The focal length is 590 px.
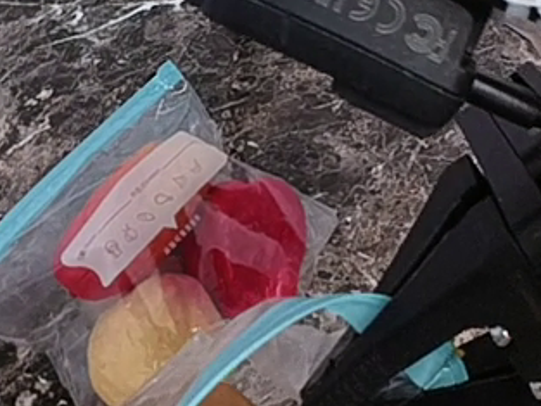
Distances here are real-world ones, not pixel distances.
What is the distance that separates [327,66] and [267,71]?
429mm

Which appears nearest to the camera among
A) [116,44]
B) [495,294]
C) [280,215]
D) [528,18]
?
[528,18]

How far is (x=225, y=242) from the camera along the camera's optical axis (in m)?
0.317

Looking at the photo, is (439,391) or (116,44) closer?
(439,391)

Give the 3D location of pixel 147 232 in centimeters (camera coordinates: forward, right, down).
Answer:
(29.7, -6.2, 1.5)

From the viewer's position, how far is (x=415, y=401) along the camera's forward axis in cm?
14.7

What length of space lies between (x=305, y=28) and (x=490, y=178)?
5.6 cm

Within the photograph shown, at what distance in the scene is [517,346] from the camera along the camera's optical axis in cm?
11.4

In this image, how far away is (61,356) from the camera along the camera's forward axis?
33.8cm

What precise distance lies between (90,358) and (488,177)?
0.238 m

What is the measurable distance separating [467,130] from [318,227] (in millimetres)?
254

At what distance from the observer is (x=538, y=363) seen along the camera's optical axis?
114 millimetres

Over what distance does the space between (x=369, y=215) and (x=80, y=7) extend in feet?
1.099

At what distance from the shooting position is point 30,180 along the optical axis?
0.409 meters

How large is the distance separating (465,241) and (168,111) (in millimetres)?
290

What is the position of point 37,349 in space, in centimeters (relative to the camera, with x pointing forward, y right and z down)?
(33.9, -14.2, 9.2)

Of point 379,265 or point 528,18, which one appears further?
point 379,265

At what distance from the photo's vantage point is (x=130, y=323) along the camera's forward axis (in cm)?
28.3

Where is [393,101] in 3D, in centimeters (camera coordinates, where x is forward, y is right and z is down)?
(9.7, 2.1, -1.7)

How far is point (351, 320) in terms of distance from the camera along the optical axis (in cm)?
14.0

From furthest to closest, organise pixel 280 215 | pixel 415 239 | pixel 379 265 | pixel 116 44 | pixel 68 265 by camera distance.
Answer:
1. pixel 116 44
2. pixel 379 265
3. pixel 280 215
4. pixel 68 265
5. pixel 415 239

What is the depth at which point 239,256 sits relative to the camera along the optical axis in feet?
1.049

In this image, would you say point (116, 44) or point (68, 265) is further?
point (116, 44)
